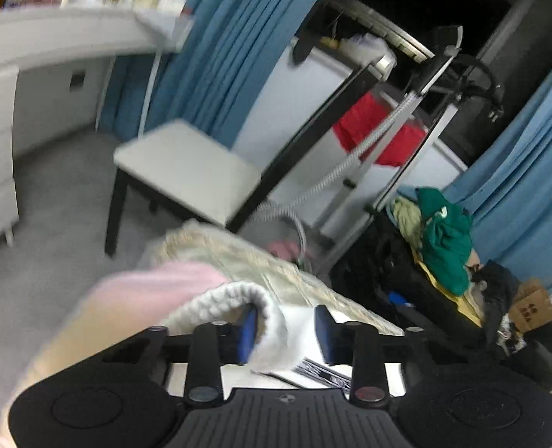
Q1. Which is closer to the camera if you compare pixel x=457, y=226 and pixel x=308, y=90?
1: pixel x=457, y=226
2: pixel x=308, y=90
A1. 1: pixel x=457, y=226

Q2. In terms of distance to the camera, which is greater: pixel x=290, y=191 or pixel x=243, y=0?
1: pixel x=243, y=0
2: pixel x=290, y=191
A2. 2: pixel x=290, y=191

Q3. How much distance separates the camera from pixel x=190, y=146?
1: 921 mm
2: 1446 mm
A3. 1: 921 mm

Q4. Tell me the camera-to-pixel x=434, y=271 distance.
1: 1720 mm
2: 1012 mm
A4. 2: 1012 mm

